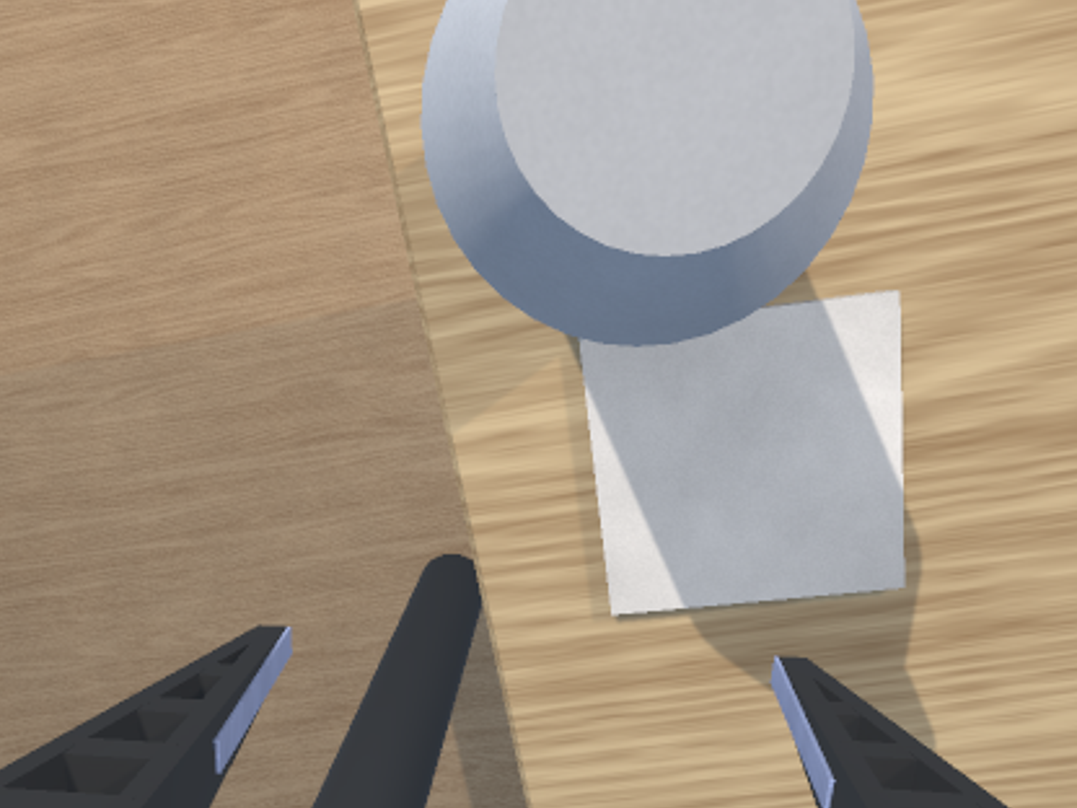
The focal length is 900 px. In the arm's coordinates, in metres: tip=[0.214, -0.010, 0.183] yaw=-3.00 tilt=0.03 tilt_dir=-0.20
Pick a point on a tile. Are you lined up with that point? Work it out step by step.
Tile: pixel (752, 457)
Spot straight below the gripper: (557, 461)
Gap right in the picture ≈ 0.052 m
Gap up in the picture ≈ 0.006 m
Picture right, in the arm's axes = (cos(yaw), sin(yaw)) = (cos(-3.00), sin(-3.00)) = (-0.990, -0.141)
Picture up, in the arm's axes = (-sin(yaw), cos(yaw)) = (0.141, -0.990)
Move = gap right × picture right + gap up × picture up = 0.052 × (-0.990, -0.141) + 0.006 × (0.141, -0.990) = (-0.051, -0.013) m
Target = tip + move = (0.214, -0.010) + (-0.051, -0.013) = (0.163, -0.023) m
Distance to move = √((-0.051)² + (-0.013)²) = 0.053 m
Lined up (within 0.02 m)? 0.053 ≥ 0.02, so no
